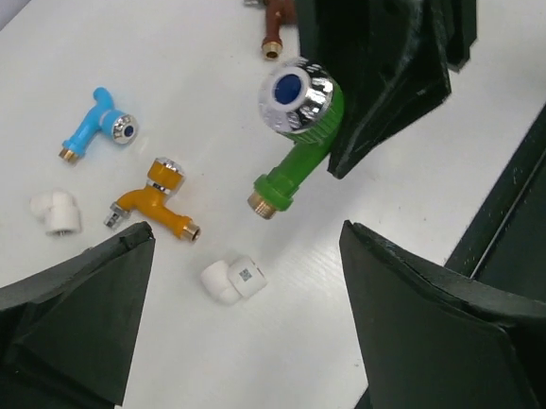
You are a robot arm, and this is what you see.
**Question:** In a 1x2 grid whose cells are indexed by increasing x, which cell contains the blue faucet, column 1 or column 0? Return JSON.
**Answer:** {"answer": "column 0"}

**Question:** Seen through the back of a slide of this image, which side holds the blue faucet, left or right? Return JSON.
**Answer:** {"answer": "right"}

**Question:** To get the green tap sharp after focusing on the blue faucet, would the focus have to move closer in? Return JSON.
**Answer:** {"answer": "yes"}

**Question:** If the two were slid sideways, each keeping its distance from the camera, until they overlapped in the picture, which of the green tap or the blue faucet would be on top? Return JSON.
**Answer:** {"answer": "the green tap"}

